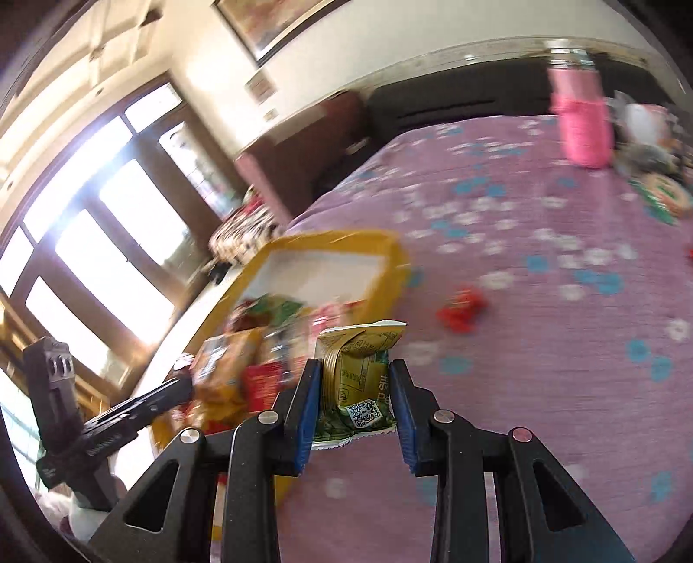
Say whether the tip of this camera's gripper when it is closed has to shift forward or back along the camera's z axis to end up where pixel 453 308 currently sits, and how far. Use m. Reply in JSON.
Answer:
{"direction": "forward", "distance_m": 0.069}

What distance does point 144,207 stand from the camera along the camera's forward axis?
211.2 centimetres

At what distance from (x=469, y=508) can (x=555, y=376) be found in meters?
0.144

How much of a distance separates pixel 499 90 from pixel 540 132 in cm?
94.0

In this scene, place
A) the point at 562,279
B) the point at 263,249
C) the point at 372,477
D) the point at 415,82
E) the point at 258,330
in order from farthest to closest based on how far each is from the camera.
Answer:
1. the point at 415,82
2. the point at 263,249
3. the point at 258,330
4. the point at 562,279
5. the point at 372,477

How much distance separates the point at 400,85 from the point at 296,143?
70.4 centimetres

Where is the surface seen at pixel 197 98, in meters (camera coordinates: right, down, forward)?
(-1.861, -2.383, 2.099)

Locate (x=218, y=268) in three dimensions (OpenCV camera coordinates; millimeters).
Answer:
(-1480, -320, 2653)

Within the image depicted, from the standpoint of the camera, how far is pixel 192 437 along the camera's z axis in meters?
0.060

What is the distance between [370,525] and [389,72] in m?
1.961

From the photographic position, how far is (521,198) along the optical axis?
9.55 inches

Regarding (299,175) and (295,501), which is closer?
(295,501)

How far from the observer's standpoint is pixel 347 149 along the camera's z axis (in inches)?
57.82

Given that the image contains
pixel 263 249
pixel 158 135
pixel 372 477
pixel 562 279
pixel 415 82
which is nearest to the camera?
pixel 372 477

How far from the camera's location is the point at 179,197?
2403 millimetres

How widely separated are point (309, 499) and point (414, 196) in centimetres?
34.8

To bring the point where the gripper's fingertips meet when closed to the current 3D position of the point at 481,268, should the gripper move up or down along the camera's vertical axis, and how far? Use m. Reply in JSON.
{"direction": "up", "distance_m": 0.063}

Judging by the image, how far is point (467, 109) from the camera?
101.7 cm

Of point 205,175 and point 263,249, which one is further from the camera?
point 205,175

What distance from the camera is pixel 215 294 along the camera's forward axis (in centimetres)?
248.2

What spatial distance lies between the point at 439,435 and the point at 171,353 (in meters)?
2.867

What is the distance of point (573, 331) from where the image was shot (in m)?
0.144

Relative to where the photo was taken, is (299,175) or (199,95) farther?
(199,95)

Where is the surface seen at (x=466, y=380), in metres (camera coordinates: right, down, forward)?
(0.079, 0.058, 0.168)

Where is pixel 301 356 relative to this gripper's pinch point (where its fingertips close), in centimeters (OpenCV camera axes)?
(-4.6, 1.4, 9.5)

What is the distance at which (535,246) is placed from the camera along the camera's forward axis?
204 mm

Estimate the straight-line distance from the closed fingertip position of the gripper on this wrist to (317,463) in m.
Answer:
0.102
